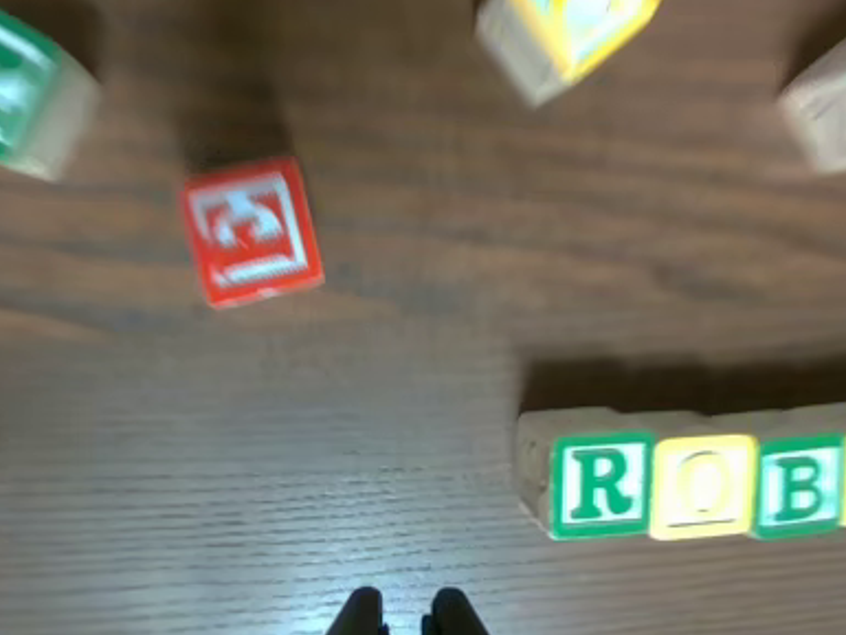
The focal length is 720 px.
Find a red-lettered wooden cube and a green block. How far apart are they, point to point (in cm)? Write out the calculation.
Red-lettered wooden cube: pixel (247, 201), depth ≈ 17.0 cm
Green block: pixel (803, 462), depth ≈ 20.5 cm
Difference across the image ≈ 16.7 cm
Depth difference = 20.5 - 17.0 = 3.5 cm
Straight-line distance = √(difference across the image² + depth difference²) = √(16.7² + 3.5²) = 17.1 cm
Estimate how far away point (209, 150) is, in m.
0.20
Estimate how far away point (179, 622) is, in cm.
21.5
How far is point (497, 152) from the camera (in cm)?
20.7
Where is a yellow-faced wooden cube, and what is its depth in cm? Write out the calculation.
Location: (706, 464)
Opposite edges: (704, 436), (704, 537)
Size in pixels = 537 - 436 = 101 px
Physical size ≈ 3.0 cm
Depth = focal length · physical size / size in pixels = 720 · 3.0 / 101 = 21.4 cm
